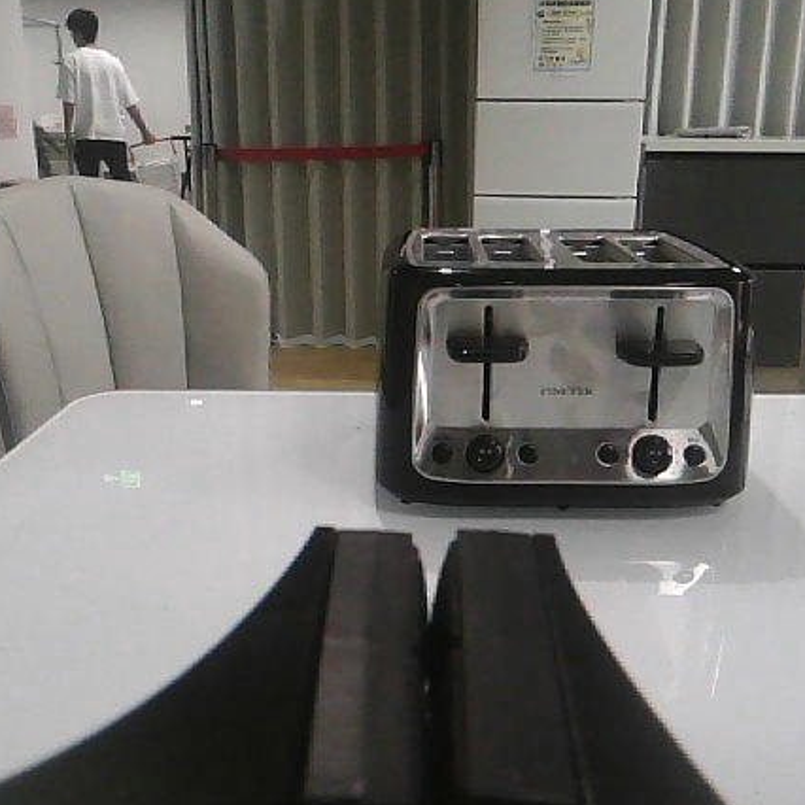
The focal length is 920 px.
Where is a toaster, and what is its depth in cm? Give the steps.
Pixel: (565, 367)
Endpoints: (380, 364), (748, 371)
Size in pixels = √((748 - 380)² + (371 - 364)²) = 368 px
True size ≈ 25.0 cm
Distance = focal length × true size / size in pixels = 920 × 25.0 / 368 = 62.5 cm
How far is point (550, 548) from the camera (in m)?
0.112
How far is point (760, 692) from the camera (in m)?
0.459
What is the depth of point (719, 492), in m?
0.649
